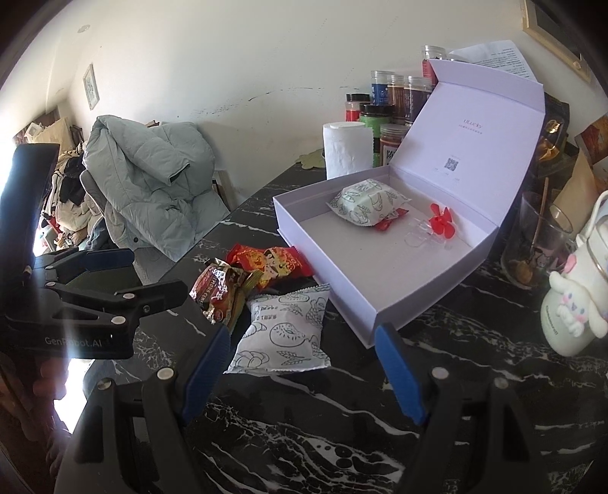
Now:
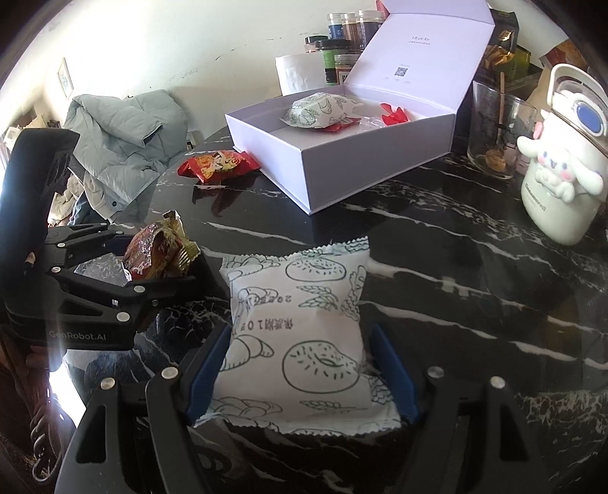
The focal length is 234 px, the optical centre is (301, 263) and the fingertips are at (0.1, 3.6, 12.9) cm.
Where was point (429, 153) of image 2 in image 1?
[470, 269]
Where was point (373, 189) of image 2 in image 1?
[421, 318]
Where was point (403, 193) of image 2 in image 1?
[445, 322]
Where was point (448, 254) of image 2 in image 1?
[472, 386]
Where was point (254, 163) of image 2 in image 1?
[306, 267]
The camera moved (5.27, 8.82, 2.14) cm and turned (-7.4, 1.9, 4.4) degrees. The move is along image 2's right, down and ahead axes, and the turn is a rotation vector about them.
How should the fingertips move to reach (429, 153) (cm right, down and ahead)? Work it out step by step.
Match in image 1: (470, 269)
Lens distortion: too large to triangulate
Depth by eye: about 22.0 cm
Right of the camera: about 14.8 cm
Down from the camera: about -12.7 cm
From the fingertips = (right, down, depth) - fingertips = (14.8, -12.7, 22.0) - (0.1, 3.6, 12.9) = (14.7, -16.3, 9.1) cm
Would closing now pinch that exact spot? no
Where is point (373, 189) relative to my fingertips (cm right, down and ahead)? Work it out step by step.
Match in image 1: (421, 318)
Lens distortion: too large to triangulate
Depth by eye: about 20.5 cm
Right of the camera: about 6.8 cm
Down from the camera: about -6.9 cm
From the fingertips = (right, down, depth) - fingertips = (6.8, -6.9, 20.5) - (0.1, 3.6, 12.9) = (6.7, -10.5, 7.6) cm
Would closing now pinch that exact spot? no
